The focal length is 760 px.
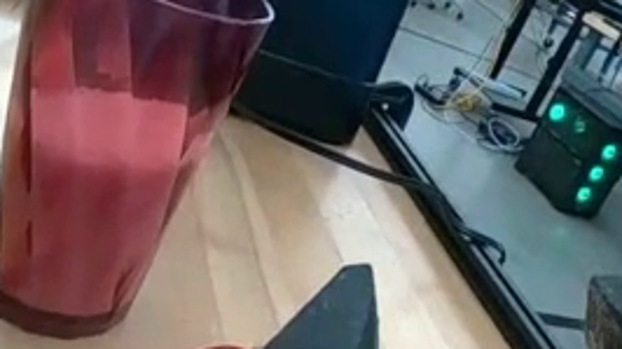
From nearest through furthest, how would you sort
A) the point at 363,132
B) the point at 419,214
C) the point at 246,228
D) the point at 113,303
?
the point at 113,303, the point at 246,228, the point at 419,214, the point at 363,132

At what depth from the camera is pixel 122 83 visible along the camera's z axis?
28.9 centimetres

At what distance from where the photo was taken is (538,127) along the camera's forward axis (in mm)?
3765

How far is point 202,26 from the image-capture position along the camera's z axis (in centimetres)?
28.2

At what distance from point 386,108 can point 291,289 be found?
0.350 metres

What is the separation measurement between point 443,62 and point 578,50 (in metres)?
0.861

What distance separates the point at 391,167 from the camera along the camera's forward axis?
2.209 feet

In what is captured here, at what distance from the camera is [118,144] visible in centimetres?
30.1

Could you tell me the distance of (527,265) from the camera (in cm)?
282.4

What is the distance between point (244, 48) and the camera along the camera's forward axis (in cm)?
30.1

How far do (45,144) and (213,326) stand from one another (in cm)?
13.3

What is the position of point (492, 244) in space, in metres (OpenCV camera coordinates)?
(0.138, 0.053, 0.562)

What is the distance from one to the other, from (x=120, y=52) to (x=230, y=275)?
0.186m

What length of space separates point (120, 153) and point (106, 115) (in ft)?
0.053

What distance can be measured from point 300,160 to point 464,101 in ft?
12.298

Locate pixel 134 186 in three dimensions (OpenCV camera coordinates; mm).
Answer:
(-68, 5, 313)

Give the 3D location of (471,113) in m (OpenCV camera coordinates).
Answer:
(0.927, -0.348, 4.273)

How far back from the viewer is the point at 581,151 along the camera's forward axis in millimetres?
3499

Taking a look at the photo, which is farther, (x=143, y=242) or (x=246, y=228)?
(x=246, y=228)

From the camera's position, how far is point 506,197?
342.7 centimetres

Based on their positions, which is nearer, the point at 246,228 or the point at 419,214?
the point at 246,228

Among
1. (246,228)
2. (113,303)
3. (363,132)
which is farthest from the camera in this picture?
(363,132)
